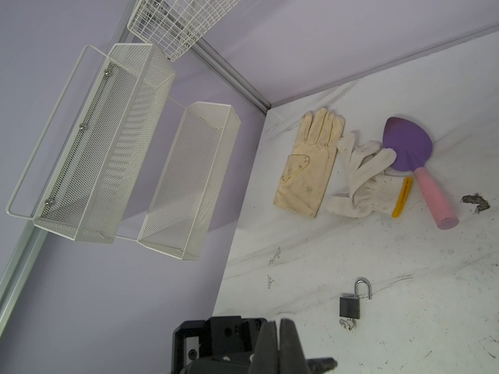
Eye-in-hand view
[request] What's the physical length of the yellow glove at (309, 165)? Answer in a sentence.
[reply] Taking its longest dimension, the yellow glove at (309, 165) measures about 23.4 cm.
[request] Which is closer to the camera if you compare the yellow glove at (309, 165) and the purple scoop at (405, 138)? Answer in a sentence.
[reply] Measured from the camera, the closer of the yellow glove at (309, 165) and the purple scoop at (405, 138) is the purple scoop.
